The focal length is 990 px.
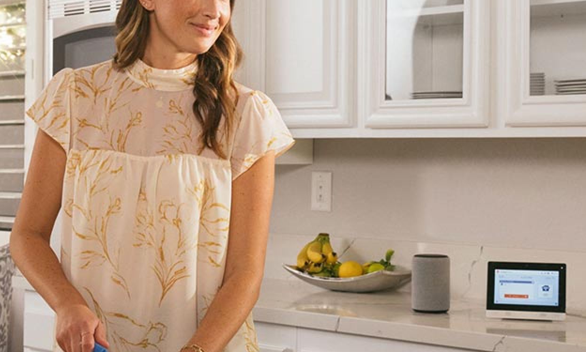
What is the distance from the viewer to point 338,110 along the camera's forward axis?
290 centimetres

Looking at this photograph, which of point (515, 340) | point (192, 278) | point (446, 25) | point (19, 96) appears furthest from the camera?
point (19, 96)

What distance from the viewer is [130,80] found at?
180 cm

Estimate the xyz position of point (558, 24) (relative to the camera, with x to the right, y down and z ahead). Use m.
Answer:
(0.67, -0.38, 2.55)

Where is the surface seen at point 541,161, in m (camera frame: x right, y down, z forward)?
(0.71, -0.04, 2.88)

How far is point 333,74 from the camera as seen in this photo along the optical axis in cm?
290

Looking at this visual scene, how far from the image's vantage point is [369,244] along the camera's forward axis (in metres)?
3.18

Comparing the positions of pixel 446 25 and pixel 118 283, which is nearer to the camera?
pixel 118 283

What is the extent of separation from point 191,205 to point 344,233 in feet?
5.17

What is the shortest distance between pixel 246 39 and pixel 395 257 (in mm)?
823

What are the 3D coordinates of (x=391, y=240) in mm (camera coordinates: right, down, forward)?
(310, 202, 3136)

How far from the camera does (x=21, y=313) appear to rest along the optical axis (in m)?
4.14

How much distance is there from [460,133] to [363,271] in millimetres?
543

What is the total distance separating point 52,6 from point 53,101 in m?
1.71

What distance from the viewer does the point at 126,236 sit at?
173cm

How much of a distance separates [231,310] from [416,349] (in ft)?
2.94

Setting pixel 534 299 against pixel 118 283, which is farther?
pixel 534 299

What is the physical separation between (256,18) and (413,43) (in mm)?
541

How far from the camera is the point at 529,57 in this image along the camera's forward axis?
2.56 metres

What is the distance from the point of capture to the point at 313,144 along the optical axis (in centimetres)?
331

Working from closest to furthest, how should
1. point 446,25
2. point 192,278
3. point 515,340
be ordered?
point 192,278 < point 515,340 < point 446,25

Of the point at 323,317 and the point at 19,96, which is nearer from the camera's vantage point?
the point at 323,317

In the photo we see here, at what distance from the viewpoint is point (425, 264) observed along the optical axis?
260 centimetres
